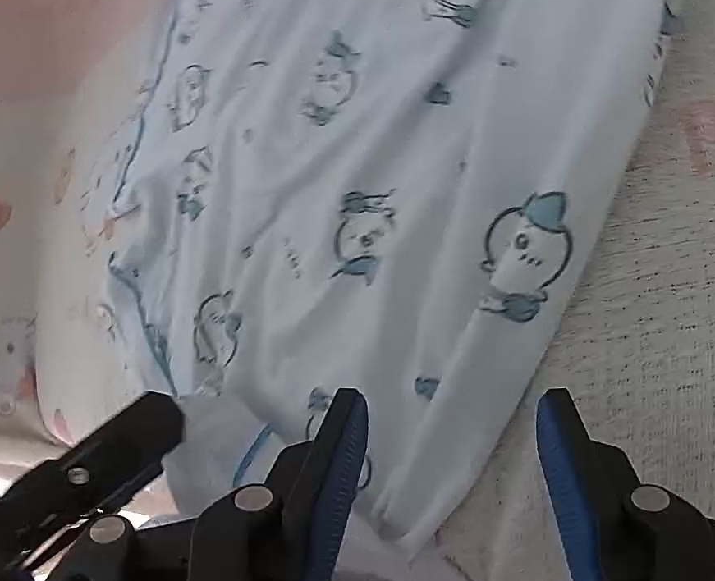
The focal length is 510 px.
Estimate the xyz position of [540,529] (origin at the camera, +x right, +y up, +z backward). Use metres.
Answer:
(0.046, -0.065, -0.119)

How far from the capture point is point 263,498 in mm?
81

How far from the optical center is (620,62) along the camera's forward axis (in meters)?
0.104

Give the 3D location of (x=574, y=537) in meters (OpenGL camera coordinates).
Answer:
(0.035, -0.043, -0.074)

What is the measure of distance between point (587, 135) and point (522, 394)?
67 mm

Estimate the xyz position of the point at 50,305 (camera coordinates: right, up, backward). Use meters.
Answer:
(-0.289, -0.018, -0.411)

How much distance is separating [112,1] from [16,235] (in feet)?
1.001

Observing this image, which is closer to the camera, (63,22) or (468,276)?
(468,276)

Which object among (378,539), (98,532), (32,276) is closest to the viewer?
(98,532)

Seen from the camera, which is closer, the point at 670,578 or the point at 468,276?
the point at 670,578

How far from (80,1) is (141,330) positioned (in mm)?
520

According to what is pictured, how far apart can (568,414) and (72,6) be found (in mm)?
708

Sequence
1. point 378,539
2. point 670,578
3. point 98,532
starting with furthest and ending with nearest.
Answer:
point 378,539 > point 98,532 > point 670,578

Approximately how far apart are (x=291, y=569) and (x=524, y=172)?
0.335 ft

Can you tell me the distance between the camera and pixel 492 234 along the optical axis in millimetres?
126

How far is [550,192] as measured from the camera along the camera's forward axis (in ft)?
0.376

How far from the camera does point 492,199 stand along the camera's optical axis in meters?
0.124

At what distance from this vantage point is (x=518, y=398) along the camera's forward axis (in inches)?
4.79

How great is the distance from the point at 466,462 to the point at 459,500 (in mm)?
13

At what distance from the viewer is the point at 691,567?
0.053m

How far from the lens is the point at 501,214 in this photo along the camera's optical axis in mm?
124

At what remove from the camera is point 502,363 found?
12.2 cm
